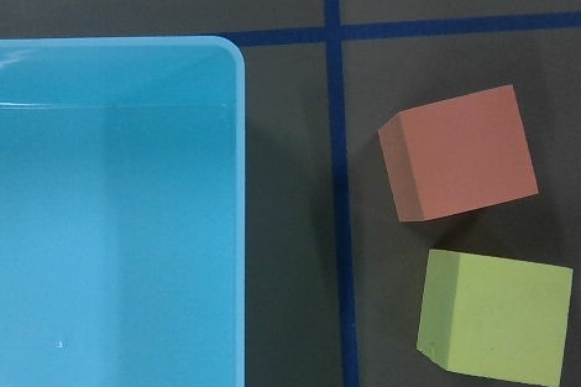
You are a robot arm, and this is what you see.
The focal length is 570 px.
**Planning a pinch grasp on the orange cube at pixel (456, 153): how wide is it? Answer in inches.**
3.0in.

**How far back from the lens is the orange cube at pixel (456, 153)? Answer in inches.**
12.1in.

